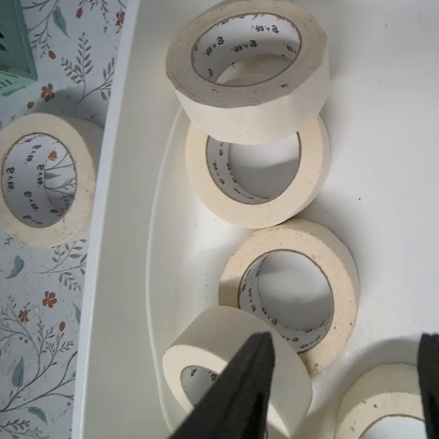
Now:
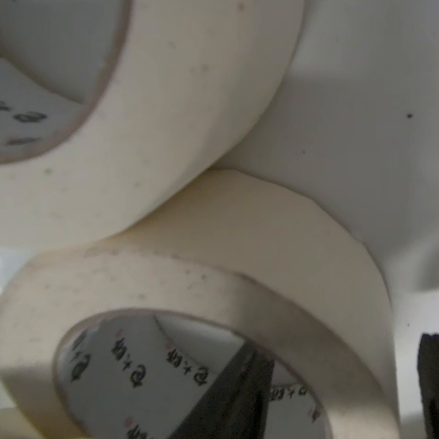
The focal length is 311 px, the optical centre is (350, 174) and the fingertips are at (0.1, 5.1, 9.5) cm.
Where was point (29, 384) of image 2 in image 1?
[228, 288]
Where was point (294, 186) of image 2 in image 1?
[319, 222]
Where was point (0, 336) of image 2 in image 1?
[228, 265]
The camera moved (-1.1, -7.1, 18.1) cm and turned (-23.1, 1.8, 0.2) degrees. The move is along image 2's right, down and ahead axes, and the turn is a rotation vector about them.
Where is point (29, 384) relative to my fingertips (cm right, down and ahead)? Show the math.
In image 1: (228, 288)
Lens distortion: small
With the camera's turn undone = (228, 288) rotated by (23.1, -1.8, -0.2) degrees = (224, 159)
Parallax in y = 159 - 384 = -225 px
Pixels from centre = 159 - 174 = -15 px
Depth = (focal length * move down - pixels from centre * move ahead) / parallax = (311 * (-7.1) - (-15) * 18.1) / (-225) = (-2208.1 - (-271.5)) / (-225) = -1936.6 / (-225) = 8.6 cm
Right of the camera ≈ -8.9 cm
Down from the camera ≈ 5.4 cm
Offset = (right, down, depth) - fingertips = (-8.9, 5.4, 8.6) - (0.1, 5.1, 9.5) = (-9.0, 0.3, -0.9) cm
Between the fingers? no
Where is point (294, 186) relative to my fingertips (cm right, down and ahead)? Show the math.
In image 1: (319, 222)
Lens distortion: small, but non-square pixels can throw off triangulation
Depth by eye ≈ 10.0 cm
Right of the camera = (x - centre x) * depth / focal length = (294 - 350) * 10.0 / 311 = -1.8 cm
Down from the camera = (y - centre y) * depth / focal length = (186 - 174) * 10.0 / 311 = 0.4 cm
Offset = (right, down, depth) - fingertips = (-1.8, 0.4, 10.0) - (0.1, 5.1, 9.5) = (-1.9, -4.7, 0.5) cm
Between the fingers? no
